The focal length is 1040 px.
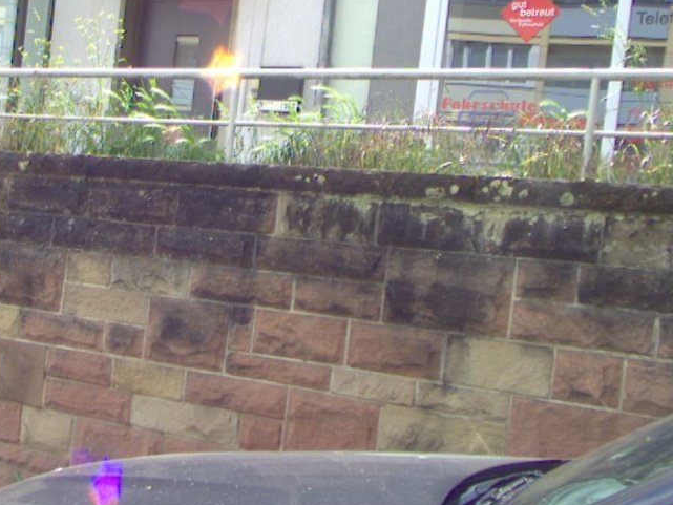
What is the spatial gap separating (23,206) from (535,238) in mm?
2465

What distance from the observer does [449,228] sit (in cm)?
440

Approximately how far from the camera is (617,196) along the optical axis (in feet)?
13.7

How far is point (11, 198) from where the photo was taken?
5.13 metres

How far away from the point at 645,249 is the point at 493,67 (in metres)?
0.95

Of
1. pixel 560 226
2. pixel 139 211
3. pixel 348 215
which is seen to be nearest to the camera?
pixel 560 226

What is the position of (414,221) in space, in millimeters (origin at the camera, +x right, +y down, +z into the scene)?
(297, -121, 4408)

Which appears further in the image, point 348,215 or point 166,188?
point 166,188

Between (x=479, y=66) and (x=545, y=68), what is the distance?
256 mm

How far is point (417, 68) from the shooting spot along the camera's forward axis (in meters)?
4.64

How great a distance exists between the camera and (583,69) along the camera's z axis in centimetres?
441

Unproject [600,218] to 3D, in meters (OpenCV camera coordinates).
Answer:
(0.96, -0.12, 4.20)

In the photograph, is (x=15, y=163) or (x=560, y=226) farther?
(x=15, y=163)

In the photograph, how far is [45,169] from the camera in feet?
16.5

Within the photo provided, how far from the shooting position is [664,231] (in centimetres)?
417

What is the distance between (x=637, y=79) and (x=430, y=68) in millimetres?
794

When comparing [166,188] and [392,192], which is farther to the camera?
[166,188]

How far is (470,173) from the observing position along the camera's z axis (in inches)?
173

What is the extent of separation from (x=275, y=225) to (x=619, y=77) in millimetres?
1472

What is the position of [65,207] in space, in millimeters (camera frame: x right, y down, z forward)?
(-1335, -218, 4989)

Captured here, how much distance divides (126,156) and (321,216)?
101 cm

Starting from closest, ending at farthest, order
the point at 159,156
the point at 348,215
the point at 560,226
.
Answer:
the point at 560,226, the point at 348,215, the point at 159,156

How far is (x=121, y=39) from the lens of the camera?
17.4ft
